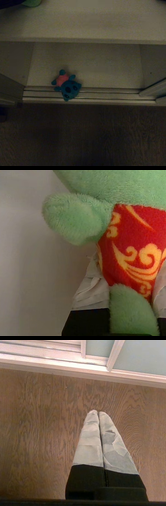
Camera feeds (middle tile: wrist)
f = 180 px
distance from the point at x=5, y=228 to the point at x=24, y=192 (cm)? No need to be exact. Number only. 5
depth of the point at x=0, y=224
In cm, please. No need to be exact. Number only. 22
what depth is the point at x=5, y=228 at
In cm, please. No need to be exact. Number only. 22
Estimate how far the point at x=4, y=234 lies from the point at x=26, y=182 in the physical scene. In cm, please. No need to be exact. Number only. 7
Can you tell if the point at x=4, y=234 is more than 9 cm away from the camera? Yes or no? yes
Judging from the image, how far is the point at x=23, y=188 from the point at x=0, y=224 (cm)? No need to be exact. Number only. 5
Range to the point at x=23, y=188 (cm)? No need to be exact. Number only. 23
Give the depth of the point at x=24, y=192 relative to the camera. In cm, please. No need to be exact. Number only. 23
